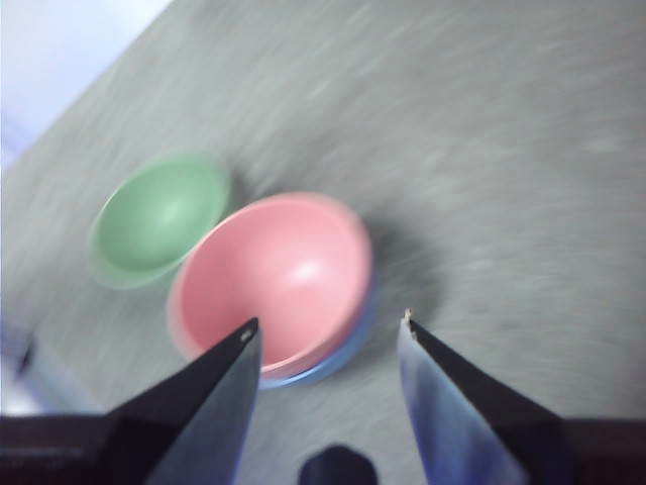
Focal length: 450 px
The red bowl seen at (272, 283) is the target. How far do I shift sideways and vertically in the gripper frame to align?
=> Left by 5.1cm, then down by 10.5cm
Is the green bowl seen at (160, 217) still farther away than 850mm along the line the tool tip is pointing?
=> No
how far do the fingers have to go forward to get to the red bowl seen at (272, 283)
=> Roughly 24.0cm
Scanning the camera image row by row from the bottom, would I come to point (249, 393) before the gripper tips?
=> Yes
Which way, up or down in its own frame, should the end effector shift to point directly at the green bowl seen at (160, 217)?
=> Down
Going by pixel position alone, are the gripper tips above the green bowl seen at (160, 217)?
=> No
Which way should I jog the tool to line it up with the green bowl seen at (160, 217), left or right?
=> Left
